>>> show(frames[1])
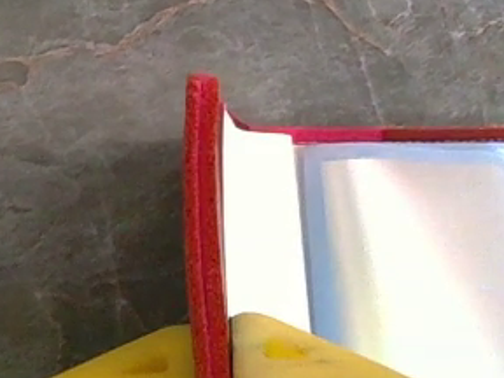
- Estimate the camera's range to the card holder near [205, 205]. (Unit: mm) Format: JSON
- {"value_mm": 73}
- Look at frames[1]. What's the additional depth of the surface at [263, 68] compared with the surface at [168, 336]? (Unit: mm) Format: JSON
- {"value_mm": 57}
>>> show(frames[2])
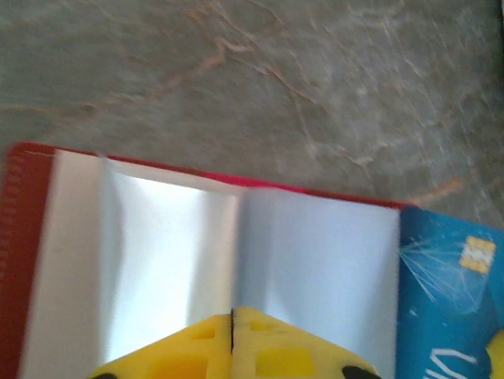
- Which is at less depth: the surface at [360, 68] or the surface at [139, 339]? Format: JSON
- {"value": "surface at [139, 339]"}
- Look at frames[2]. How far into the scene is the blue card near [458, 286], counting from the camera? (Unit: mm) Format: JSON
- {"value_mm": 125}
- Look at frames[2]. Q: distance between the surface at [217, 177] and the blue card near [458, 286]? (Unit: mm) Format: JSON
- {"value_mm": 91}
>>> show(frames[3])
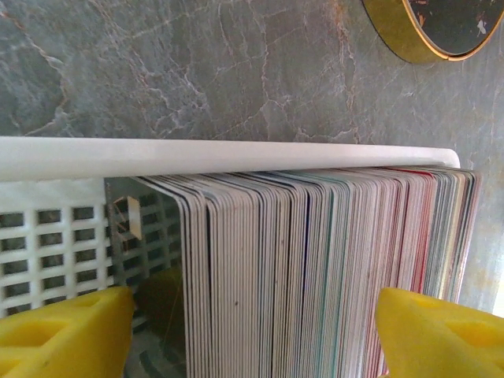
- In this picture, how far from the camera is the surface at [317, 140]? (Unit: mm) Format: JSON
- {"value_mm": 159}
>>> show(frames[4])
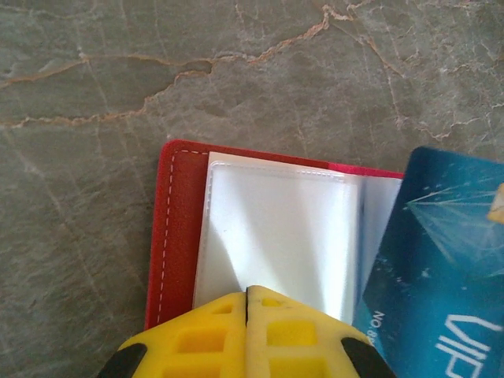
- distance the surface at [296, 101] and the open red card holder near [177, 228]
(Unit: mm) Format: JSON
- {"value_mm": 62}
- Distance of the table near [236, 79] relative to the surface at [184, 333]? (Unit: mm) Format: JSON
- {"value_mm": 78}
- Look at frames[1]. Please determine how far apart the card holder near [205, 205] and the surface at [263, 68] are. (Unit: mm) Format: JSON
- {"value_mm": 76}
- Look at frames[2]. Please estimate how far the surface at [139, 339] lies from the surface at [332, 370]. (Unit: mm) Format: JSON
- {"value_mm": 71}
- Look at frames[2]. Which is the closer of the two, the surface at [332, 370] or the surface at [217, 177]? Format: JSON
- {"value": "surface at [332, 370]"}
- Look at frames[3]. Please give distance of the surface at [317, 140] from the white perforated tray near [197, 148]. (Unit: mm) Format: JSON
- {"value_mm": 94}
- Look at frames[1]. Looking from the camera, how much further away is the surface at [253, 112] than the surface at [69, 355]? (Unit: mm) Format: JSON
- {"value_mm": 24}
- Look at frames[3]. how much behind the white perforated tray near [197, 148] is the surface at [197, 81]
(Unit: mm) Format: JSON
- {"value_mm": 38}
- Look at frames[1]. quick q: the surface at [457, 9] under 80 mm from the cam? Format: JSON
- {"value": false}
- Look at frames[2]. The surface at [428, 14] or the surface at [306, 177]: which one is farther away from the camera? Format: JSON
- {"value": "surface at [428, 14]"}
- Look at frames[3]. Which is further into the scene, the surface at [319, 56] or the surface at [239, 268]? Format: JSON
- {"value": "surface at [319, 56]"}
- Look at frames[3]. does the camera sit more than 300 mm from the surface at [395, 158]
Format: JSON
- {"value": false}
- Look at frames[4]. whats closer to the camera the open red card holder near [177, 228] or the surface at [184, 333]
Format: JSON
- {"value": "surface at [184, 333]"}
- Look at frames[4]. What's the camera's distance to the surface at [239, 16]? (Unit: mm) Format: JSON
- {"value_mm": 104}
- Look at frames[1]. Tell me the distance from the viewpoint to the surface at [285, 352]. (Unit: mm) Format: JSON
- {"value_mm": 83}
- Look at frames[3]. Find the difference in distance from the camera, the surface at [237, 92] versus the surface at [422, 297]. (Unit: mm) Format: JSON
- {"value_mm": 46}
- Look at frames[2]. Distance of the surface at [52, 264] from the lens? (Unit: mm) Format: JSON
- {"value_mm": 103}
